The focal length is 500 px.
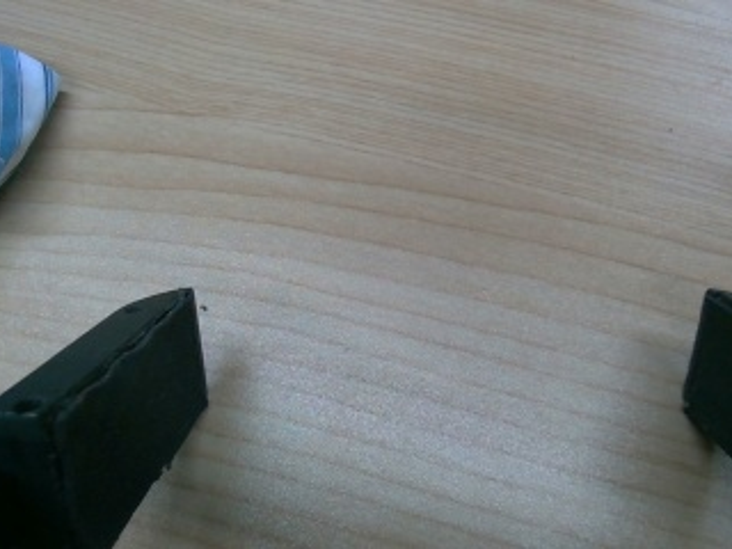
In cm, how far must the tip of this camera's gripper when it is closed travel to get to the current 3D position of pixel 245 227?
4.7

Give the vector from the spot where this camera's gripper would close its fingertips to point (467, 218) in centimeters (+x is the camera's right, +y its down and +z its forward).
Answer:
(0.7, -1.9, 0.0)

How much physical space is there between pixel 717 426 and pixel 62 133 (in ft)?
0.51

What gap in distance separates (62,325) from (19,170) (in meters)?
0.05

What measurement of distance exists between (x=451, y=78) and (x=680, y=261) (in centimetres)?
7.3

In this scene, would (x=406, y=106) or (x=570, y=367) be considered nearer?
(x=570, y=367)

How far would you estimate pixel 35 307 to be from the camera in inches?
4.29

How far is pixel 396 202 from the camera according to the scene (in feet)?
0.38

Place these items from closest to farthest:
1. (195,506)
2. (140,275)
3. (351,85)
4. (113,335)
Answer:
(113,335), (195,506), (140,275), (351,85)

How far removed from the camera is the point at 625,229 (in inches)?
4.26

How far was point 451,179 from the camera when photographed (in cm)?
11.7

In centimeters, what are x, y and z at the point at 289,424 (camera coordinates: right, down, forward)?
(-1.4, 2.8, 9.4)

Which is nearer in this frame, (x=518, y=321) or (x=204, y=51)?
(x=518, y=321)

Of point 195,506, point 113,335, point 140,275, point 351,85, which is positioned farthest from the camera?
point 351,85

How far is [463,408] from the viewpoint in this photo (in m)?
0.09

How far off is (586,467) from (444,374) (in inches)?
1.19

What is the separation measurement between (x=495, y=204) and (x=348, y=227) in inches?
1.34

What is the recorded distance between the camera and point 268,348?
101 millimetres

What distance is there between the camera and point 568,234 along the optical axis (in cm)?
10.8

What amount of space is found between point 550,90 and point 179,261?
0.10 m

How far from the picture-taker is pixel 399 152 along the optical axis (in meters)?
0.12

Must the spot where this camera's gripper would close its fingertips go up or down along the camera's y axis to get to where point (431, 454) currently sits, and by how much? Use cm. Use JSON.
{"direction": "down", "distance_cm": 2.6}

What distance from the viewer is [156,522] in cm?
8.7

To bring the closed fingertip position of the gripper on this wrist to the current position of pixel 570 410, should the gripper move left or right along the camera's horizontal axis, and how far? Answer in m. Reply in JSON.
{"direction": "right", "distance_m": 0.022}

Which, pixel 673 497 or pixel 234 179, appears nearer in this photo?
pixel 673 497

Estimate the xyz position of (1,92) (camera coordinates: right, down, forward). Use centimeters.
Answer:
(-8.5, -4.3, 12.2)

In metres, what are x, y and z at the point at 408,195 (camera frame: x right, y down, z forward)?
(0.010, -0.018, 0.116)
